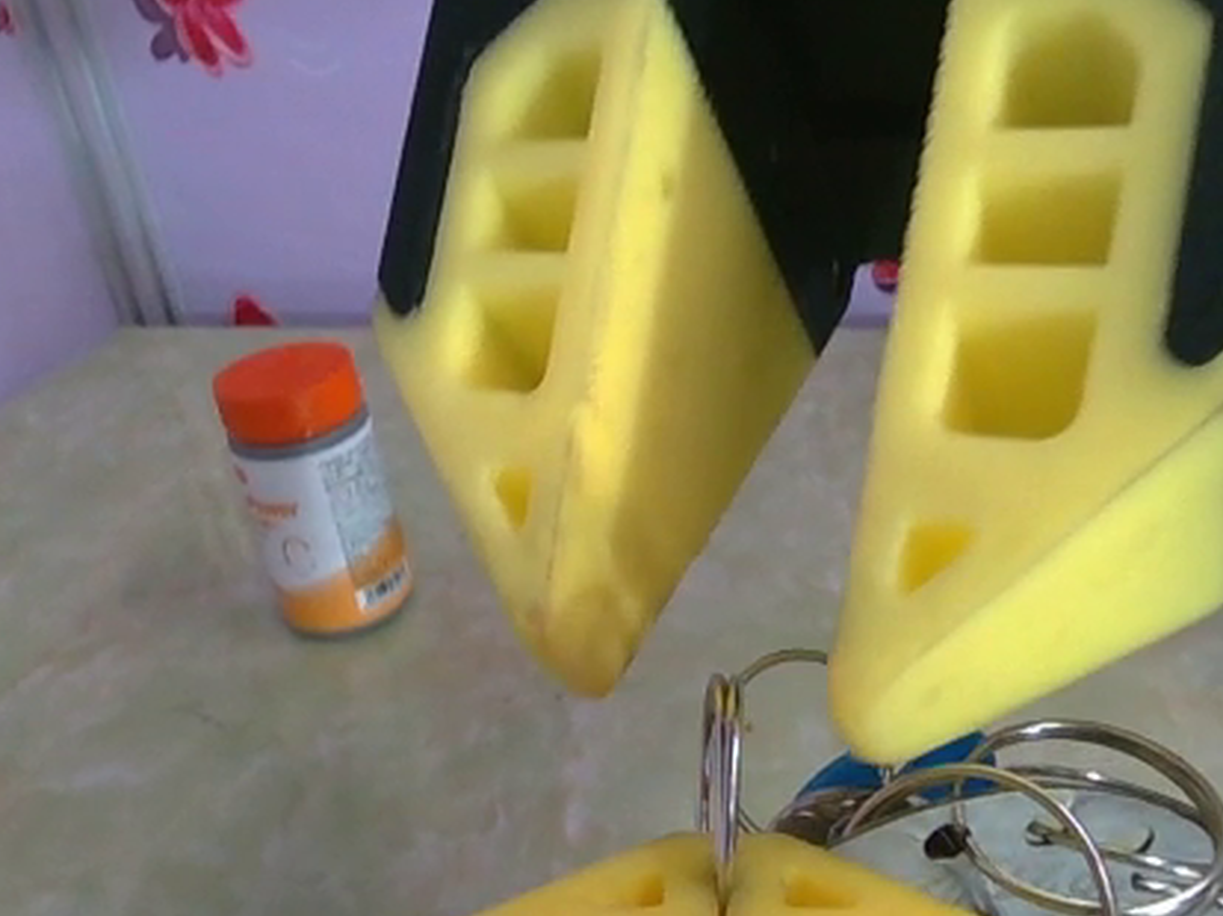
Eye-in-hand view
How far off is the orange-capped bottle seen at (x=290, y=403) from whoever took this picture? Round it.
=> 42 cm
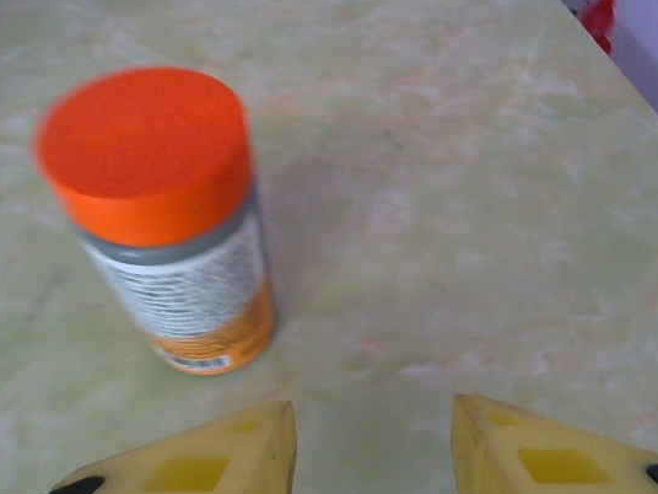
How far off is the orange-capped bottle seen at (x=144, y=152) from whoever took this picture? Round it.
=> 11 cm
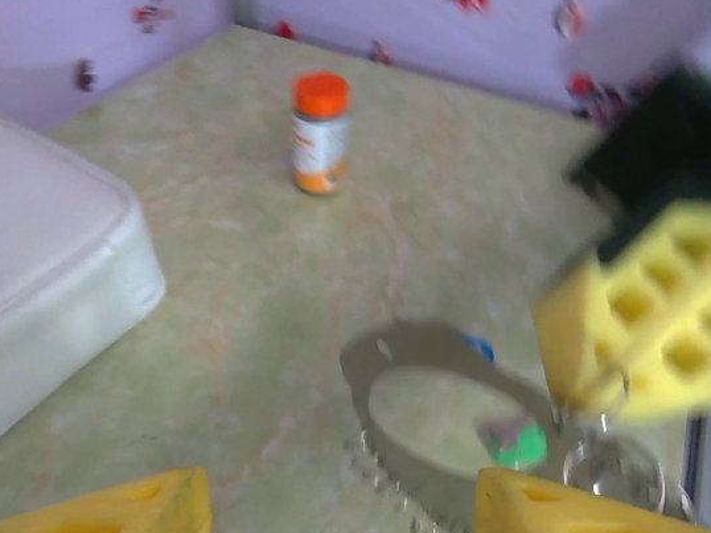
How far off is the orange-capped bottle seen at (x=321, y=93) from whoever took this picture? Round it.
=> 47 cm
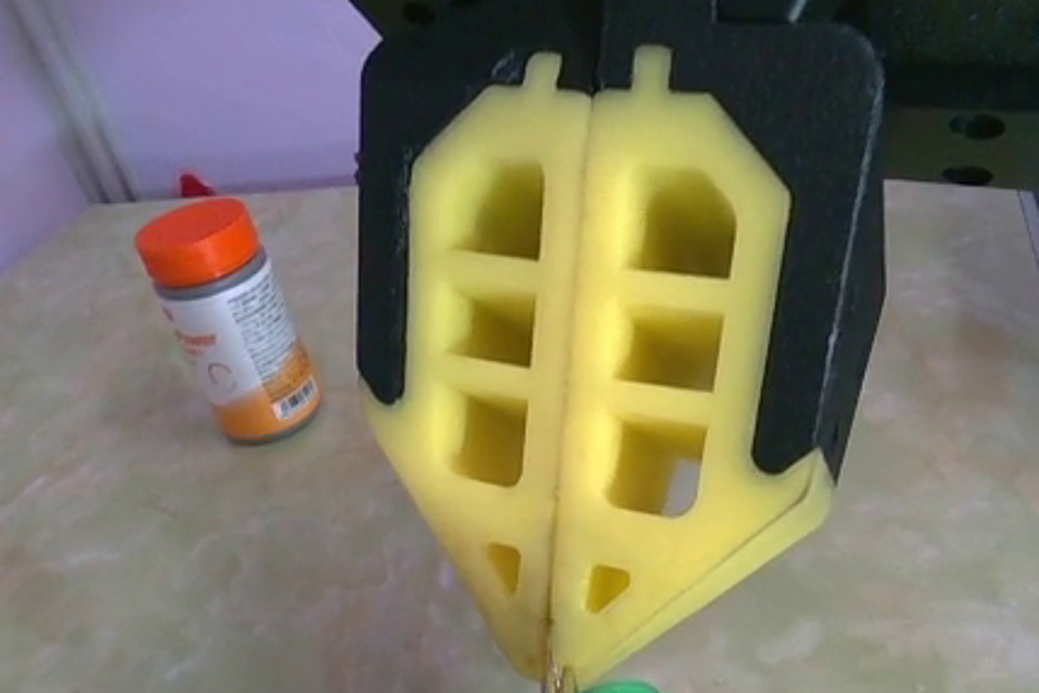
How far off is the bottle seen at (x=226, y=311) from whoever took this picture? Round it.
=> 43 cm
